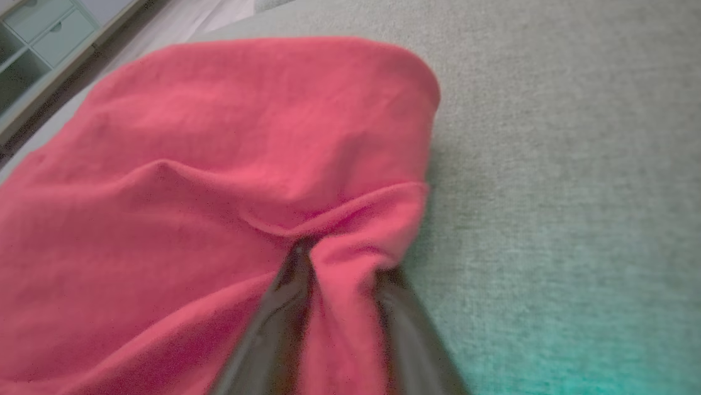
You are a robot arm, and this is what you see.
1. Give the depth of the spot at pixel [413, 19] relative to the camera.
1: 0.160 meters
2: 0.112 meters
1
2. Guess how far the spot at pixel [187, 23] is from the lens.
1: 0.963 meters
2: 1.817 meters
2
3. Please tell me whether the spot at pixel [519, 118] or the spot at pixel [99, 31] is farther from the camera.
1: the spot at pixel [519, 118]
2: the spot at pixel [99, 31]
2
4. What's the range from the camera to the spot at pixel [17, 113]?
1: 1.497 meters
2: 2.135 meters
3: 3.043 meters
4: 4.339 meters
1
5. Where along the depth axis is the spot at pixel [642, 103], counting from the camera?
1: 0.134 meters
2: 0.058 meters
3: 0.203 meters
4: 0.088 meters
4
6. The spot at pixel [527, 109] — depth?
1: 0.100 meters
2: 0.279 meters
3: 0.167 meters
1
